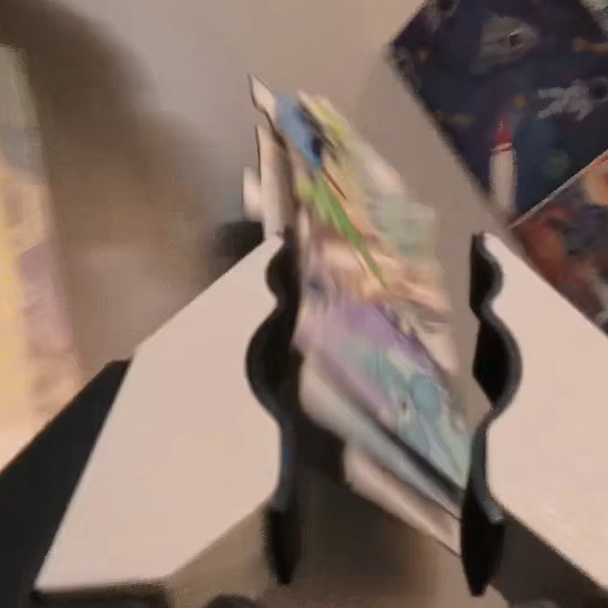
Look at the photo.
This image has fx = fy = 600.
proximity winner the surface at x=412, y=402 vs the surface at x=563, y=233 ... The surface at x=412, y=402
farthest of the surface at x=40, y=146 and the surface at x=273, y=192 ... The surface at x=40, y=146
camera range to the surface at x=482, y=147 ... 35 cm
